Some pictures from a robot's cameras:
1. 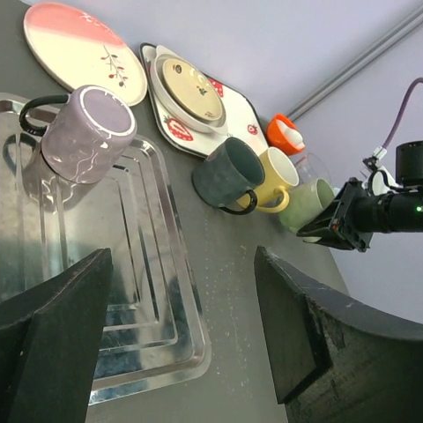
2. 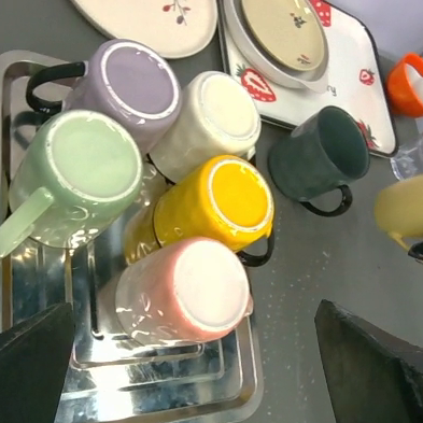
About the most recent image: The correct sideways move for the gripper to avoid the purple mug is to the right.
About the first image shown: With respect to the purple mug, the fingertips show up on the right side of the frame.
